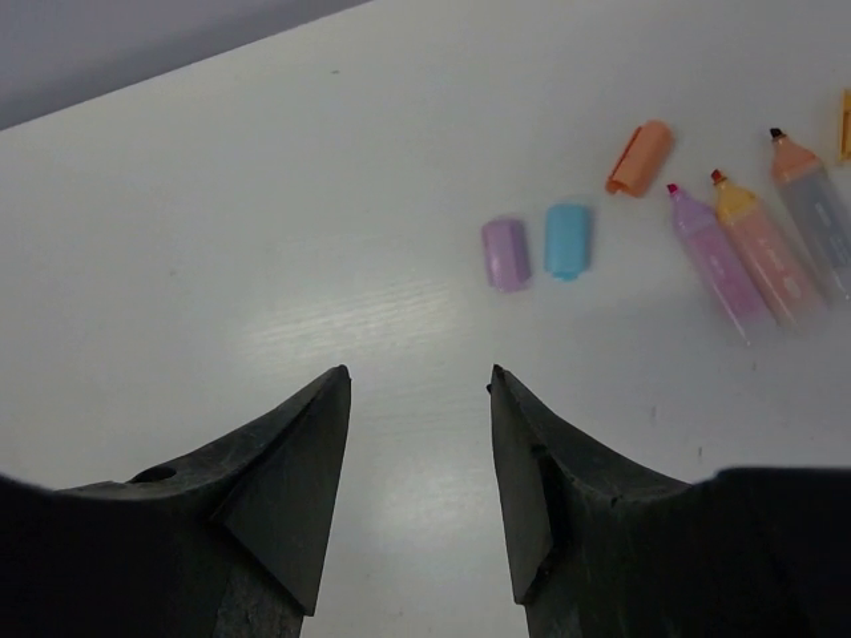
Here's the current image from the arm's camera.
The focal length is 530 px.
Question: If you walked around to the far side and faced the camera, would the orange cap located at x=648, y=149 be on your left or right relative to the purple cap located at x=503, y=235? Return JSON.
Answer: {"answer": "left"}

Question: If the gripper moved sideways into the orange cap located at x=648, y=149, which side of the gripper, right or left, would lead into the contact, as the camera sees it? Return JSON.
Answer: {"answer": "right"}

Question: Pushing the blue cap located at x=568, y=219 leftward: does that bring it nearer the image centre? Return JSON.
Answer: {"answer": "yes"}

